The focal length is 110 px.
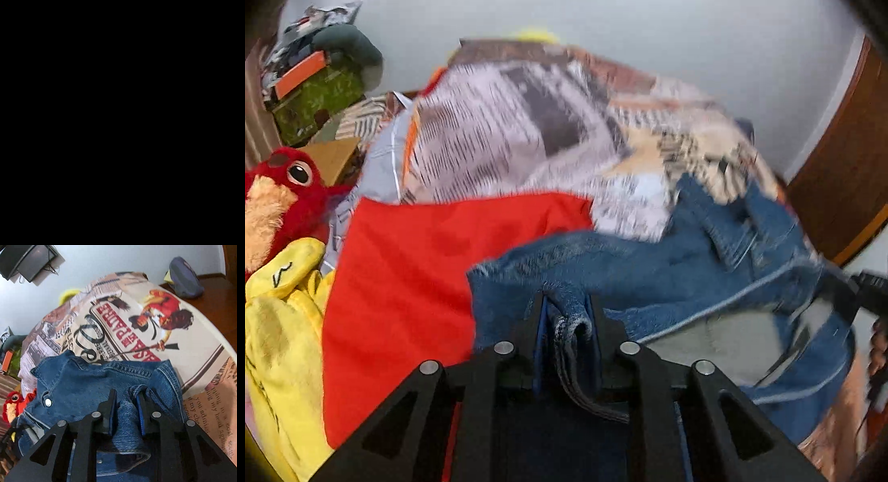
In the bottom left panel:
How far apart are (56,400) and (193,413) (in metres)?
0.221

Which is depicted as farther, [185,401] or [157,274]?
[157,274]

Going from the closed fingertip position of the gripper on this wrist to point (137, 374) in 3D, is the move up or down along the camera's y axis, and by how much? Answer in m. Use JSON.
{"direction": "up", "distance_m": 0.025}

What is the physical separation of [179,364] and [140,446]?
0.512 ft

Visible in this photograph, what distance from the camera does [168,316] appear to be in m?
0.229

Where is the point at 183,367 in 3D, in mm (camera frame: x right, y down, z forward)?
(110, 7, 168)

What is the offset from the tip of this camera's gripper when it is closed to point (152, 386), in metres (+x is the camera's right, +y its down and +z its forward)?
(0.032, -0.011, 0.002)

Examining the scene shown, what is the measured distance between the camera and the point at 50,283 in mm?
774

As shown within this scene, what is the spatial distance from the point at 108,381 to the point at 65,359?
99 mm

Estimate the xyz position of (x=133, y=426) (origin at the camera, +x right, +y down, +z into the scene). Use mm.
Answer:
(10, 47, 74)

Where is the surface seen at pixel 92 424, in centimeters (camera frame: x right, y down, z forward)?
(-1.8, 4.1, 6.5)

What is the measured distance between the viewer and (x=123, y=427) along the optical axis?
74 mm

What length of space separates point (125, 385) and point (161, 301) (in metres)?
0.246

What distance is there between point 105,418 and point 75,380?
10.7 centimetres

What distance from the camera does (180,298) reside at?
85.4 cm

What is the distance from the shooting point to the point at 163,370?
0.132 metres

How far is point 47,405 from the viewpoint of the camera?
0.184 metres

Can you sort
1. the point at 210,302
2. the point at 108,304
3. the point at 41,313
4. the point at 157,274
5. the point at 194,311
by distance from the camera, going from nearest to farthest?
the point at 194,311, the point at 108,304, the point at 210,302, the point at 157,274, the point at 41,313

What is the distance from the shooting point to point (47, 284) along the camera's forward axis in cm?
77.7

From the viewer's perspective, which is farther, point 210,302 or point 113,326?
point 210,302

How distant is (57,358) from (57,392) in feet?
0.233

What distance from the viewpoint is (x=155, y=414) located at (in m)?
0.074

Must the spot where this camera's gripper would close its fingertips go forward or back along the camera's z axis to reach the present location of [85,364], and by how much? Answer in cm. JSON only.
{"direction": "forward", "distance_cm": 5.3}

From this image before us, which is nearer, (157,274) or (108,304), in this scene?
(108,304)

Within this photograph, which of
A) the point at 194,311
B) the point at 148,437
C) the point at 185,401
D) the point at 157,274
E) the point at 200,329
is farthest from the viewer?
the point at 157,274

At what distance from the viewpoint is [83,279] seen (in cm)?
85.8

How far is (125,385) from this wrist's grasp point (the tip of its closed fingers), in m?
0.015
